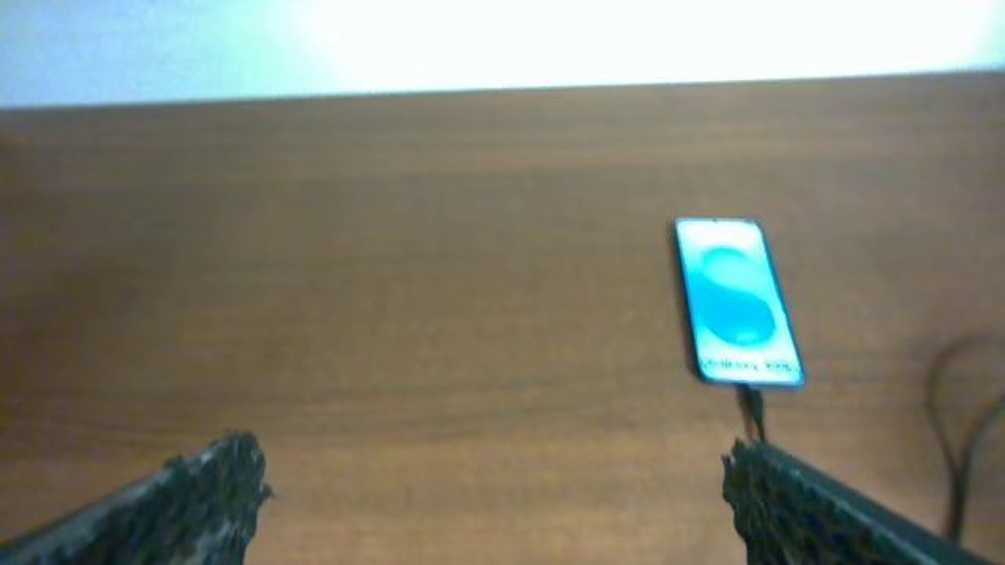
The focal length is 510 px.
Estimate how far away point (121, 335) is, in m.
0.407
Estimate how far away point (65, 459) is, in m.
0.348
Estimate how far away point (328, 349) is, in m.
0.397
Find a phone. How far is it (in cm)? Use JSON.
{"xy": [745, 352], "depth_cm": 38.1}
